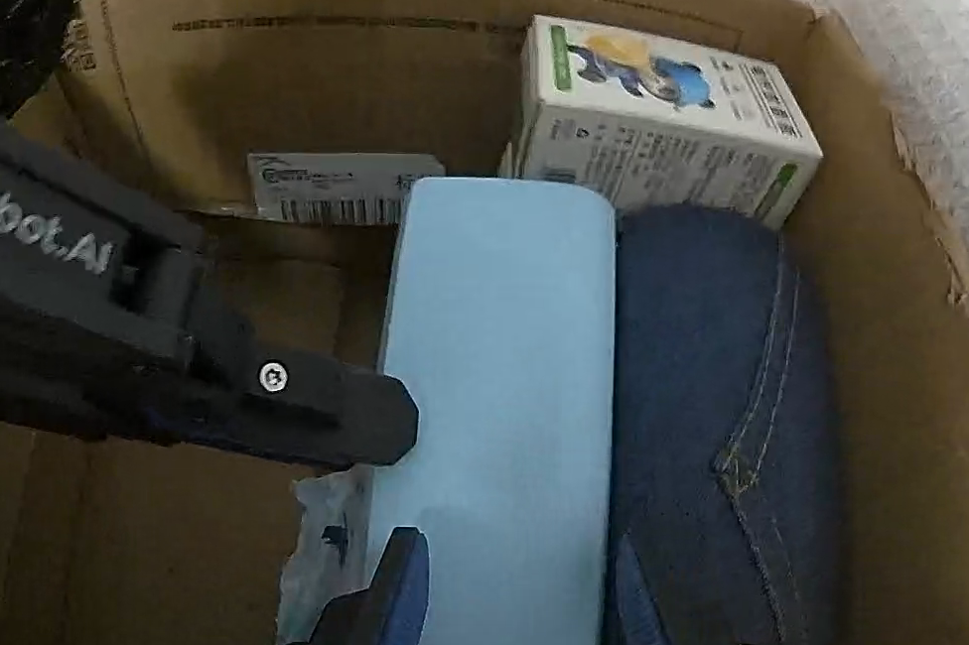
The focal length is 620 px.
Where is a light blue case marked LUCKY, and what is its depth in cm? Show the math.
Pixel: (500, 308)
Edge pixels: (373, 488), (608, 503)
Size in pixels = sqrt((608 - 373)**2 + (503 - 488)**2) = 235 px
Actual size ~ 5.4 cm
Distance from the camera = focal length * actual size / size in pixels = 620 * 5.4 / 235 = 14.2 cm
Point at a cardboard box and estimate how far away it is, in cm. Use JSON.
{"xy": [649, 119], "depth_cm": 15.2}
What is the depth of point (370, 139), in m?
0.223
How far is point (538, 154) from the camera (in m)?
0.163
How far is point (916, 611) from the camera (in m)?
0.119
